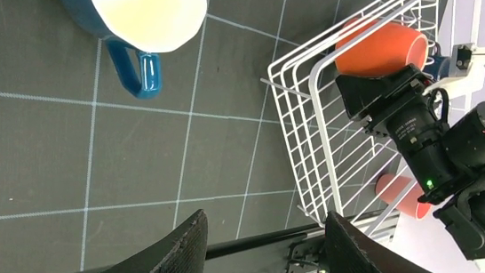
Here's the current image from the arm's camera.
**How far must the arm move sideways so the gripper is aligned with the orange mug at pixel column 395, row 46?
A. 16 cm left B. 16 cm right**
B

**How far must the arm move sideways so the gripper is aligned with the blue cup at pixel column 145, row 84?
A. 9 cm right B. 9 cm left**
B

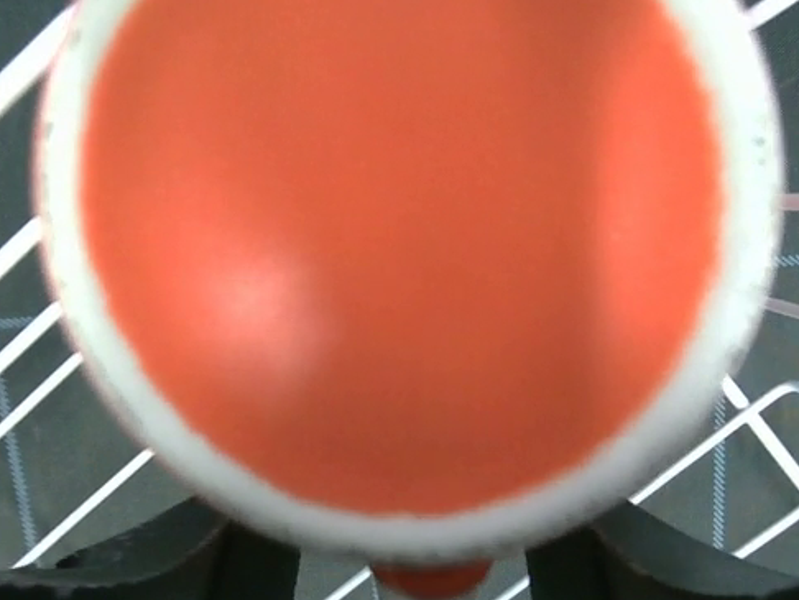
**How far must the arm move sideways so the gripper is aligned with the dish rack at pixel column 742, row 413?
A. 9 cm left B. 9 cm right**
B

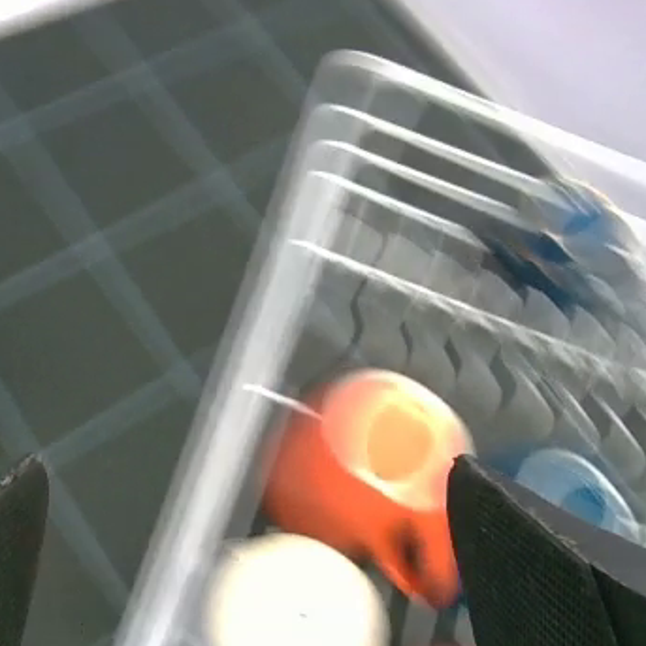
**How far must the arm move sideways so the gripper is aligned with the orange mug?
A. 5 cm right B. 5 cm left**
A

